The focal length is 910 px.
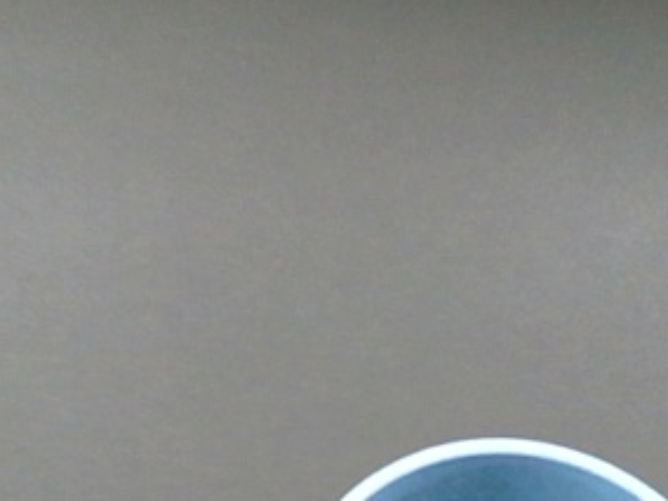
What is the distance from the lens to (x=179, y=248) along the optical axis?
0.37m

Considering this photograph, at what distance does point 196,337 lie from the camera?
363 mm

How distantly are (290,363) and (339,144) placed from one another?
9.4cm

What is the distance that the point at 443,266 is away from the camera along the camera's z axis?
1.243ft

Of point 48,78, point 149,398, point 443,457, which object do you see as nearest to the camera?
point 443,457

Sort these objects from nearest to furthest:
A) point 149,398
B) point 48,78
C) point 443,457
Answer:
point 443,457, point 149,398, point 48,78

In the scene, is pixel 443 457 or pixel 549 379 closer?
pixel 443 457

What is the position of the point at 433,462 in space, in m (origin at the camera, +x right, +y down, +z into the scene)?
(0.018, 0.038, 0.160)

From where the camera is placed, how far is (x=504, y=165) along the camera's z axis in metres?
0.39

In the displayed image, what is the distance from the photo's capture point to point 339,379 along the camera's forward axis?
1.198ft

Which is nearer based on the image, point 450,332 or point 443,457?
point 443,457

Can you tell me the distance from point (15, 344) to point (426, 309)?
0.539 ft

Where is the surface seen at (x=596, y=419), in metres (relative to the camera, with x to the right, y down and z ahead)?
(0.109, 0.070, 0.371)

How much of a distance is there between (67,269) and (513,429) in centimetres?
19.1

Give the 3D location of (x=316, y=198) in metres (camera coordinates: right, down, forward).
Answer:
(-0.007, -0.021, 0.380)

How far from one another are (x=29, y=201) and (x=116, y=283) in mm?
48

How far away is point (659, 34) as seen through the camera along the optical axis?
0.41 m

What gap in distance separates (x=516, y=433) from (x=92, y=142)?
8.23 inches

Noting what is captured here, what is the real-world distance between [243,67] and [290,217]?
6.7 centimetres

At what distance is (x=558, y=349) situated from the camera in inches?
14.80

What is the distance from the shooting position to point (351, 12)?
15.68 inches

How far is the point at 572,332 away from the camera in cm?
37.8

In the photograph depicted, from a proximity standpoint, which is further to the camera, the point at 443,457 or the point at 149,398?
the point at 149,398
